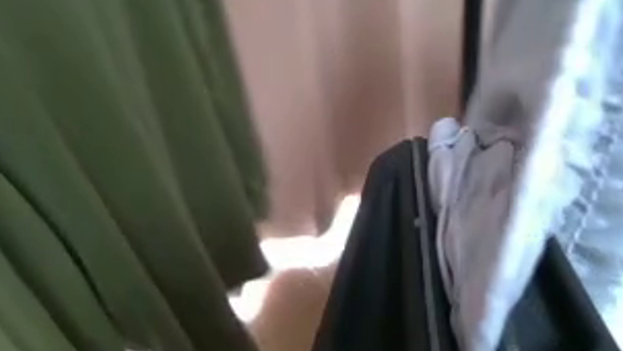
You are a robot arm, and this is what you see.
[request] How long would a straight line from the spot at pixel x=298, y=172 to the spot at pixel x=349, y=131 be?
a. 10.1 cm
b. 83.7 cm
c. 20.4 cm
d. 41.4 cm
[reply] a
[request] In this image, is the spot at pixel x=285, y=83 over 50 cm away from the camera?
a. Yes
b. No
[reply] a
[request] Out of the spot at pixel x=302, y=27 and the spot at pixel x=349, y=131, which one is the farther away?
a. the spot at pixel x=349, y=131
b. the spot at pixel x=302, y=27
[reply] a
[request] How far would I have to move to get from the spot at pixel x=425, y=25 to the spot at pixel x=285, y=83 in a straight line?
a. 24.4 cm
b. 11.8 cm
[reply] a
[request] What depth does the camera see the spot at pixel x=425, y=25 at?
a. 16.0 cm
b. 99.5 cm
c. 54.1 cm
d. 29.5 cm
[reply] b
